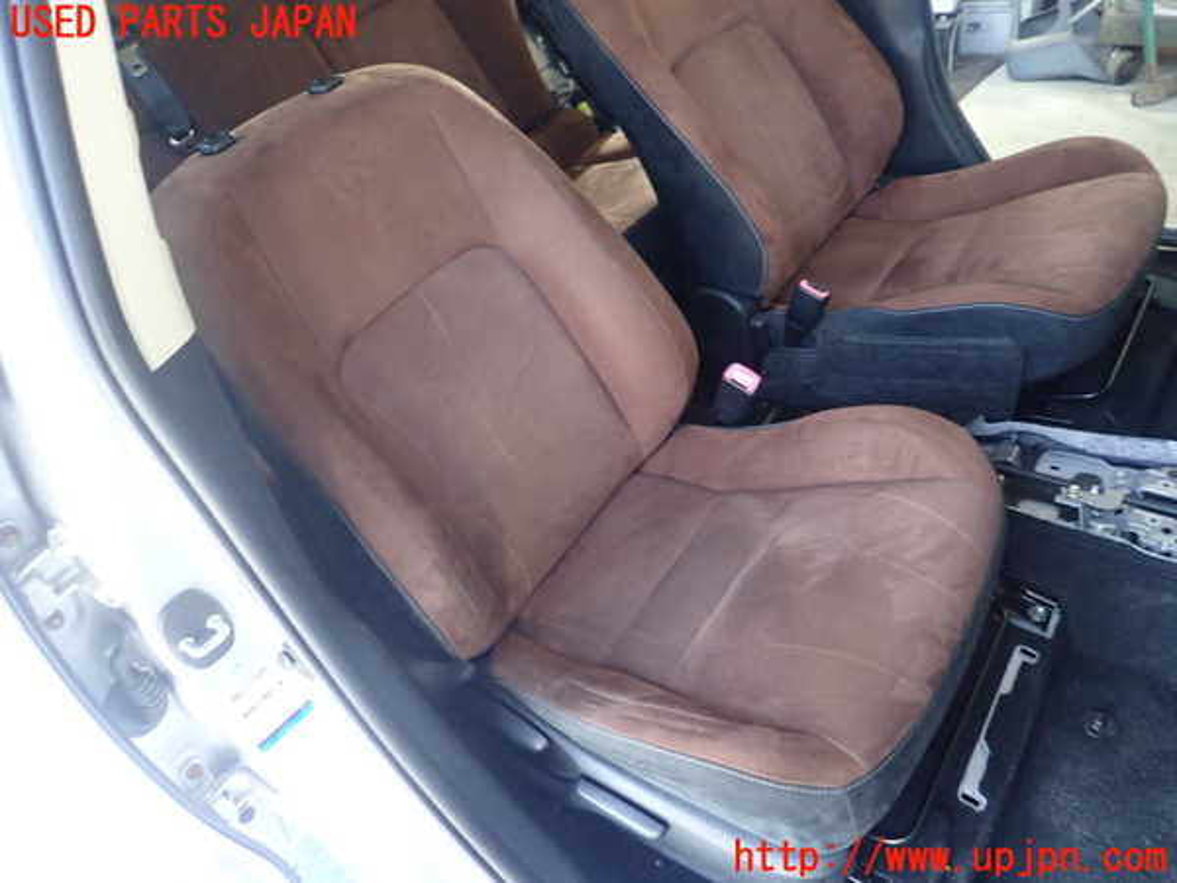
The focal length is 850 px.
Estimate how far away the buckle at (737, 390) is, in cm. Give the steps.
Opposite edges: (741, 363), (723, 425)
Actual span ~ 9.1 cm
Span in pixels = sqrt((741 - 723)**2 + (425 - 363)**2) = 65 px
Depth = focal length * actual span / span in pixels = 850 * 9.1 / 65 = 119.0 cm
